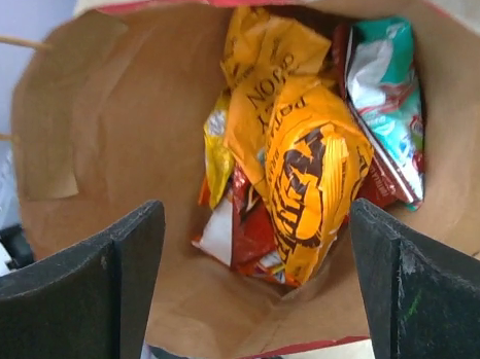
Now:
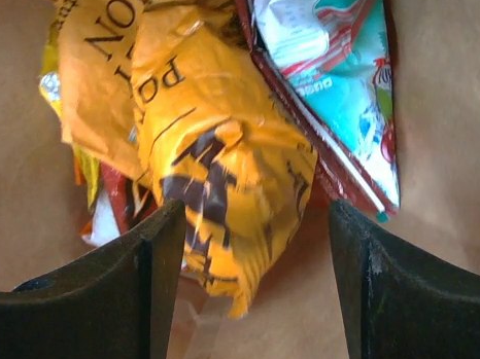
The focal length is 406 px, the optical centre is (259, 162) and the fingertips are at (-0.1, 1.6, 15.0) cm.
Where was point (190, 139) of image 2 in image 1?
[306, 131]
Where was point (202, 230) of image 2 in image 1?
[304, 180]
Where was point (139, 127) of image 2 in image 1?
[275, 130]
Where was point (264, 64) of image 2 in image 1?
[349, 106]
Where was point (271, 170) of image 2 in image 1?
[346, 149]
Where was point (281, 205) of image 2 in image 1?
[352, 168]
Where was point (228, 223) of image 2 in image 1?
[320, 174]
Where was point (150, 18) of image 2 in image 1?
[292, 78]
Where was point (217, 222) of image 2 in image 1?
[314, 175]
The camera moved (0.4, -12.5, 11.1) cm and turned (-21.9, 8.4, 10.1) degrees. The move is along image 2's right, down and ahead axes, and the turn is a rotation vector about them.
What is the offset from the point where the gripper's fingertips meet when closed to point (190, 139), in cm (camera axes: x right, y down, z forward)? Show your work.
Match in image 1: (306, 131)
Lens distortion: small
Without the rotation = (306, 131) rotated by (21.9, -8.4, -10.1) degrees = (226, -41)
Disparity in y = -41 − 139 = -180 px
Pixels from centre = -41 − 162 = -203 px
Depth = (focal length × move down − pixels from centre × move ahead) ÷ disparity = (406 × (-12.5) − (-203) × 11.1) ÷ (-180) = (-5075 − (-2253.3)) ÷ (-180) = -2821.7 ÷ (-180) = 15.7 cm
Right of the camera = (x − centre x) × depth ÷ focal length = (190 − 259) × 15.7 ÷ 406 = -2.7 cm
Down from the camera = (y − centre y) × depth ÷ focal length = (139 − 162) × 15.7 ÷ 406 = -0.9 cm
Offset = (right, down, depth) − fingertips = (-2.7, -0.9, 15.7) − (-0.1, 1.6, 15.0) = (-2.6, -2.5, 0.7) cm
Would the fingertips close on that exact spot? no
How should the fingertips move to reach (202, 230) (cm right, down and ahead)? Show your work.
Match in image 1: (304, 180)
Lens distortion: small
Without the rotation = (304, 180) rotated by (21.9, -8.4, -10.1) degrees = (233, 17)
Disparity in y = 17 − 230 = -213 px
Pixels from centre = 17 − 162 = -145 px
Depth = (focal length × move down − pixels from centre × move ahead) ÷ disparity = (406 × (-12.5) − (-145) × 11.1) ÷ (-213) = (-5075 − (-1609.5)) ÷ (-213) = -3465.5 ÷ (-213) = 16.3 cm
Right of the camera = (x − centre x) × depth ÷ focal length = (202 − 259) × 16.3 ÷ 406 = -2.3 cm
Down from the camera = (y − centre y) × depth ÷ focal length = (230 − 162) × 16.3 ÷ 406 = 2.7 cm
Offset = (right, down, depth) − fingertips = (-2.3, 2.7, 16.3) − (-0.1, 1.6, 15.0) = (-2.2, 1.1, 1.3) cm
Would the fingertips close on that exact spot? maybe
